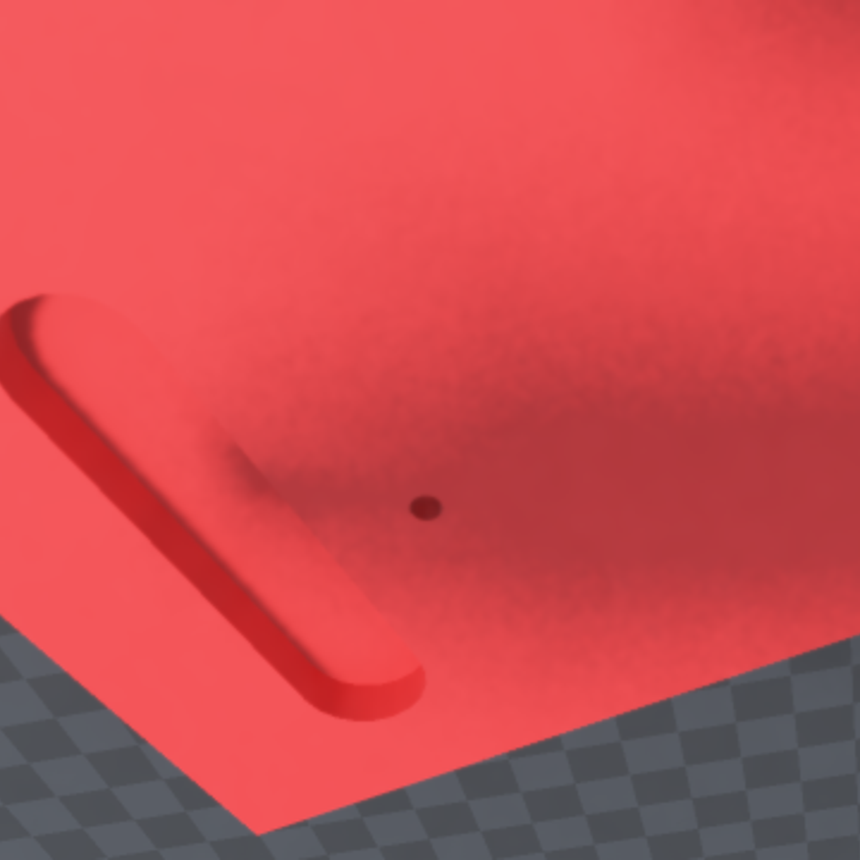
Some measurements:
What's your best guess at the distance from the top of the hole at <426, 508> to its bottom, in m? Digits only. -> 0.003
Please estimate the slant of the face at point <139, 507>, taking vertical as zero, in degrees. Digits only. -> 1
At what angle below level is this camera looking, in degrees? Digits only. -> 54
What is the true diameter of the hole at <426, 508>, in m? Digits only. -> 0.004
